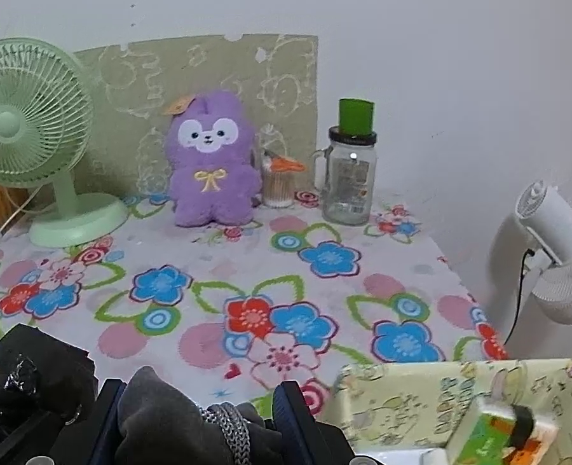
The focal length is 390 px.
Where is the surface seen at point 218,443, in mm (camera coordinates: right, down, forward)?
(-16, 54, 90)

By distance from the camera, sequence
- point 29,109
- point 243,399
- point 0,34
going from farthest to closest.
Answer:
point 0,34, point 29,109, point 243,399

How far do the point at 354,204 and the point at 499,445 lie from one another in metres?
0.418

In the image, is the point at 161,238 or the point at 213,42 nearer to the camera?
the point at 161,238

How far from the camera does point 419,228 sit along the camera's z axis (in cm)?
61.8

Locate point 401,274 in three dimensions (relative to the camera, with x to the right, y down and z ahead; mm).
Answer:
(151, 50, 494)

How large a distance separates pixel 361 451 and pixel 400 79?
608 millimetres

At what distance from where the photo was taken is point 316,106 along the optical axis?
66.4 centimetres

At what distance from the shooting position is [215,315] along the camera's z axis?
1.319 ft

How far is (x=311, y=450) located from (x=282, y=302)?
350mm

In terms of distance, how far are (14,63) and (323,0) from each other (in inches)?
18.82

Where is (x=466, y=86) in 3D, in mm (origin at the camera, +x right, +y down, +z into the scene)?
(355, -285, 661)

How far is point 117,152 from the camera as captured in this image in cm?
65.7

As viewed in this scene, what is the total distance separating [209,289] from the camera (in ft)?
1.456

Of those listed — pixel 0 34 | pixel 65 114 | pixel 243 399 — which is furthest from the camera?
pixel 0 34

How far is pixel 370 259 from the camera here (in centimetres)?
52.0

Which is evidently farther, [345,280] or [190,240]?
[190,240]

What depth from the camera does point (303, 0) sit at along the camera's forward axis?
576 millimetres

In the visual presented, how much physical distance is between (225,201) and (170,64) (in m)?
0.262

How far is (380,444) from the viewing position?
0.812 feet

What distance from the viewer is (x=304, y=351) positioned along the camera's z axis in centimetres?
36.5

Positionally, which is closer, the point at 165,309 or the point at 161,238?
the point at 165,309

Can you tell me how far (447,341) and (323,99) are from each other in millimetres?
449
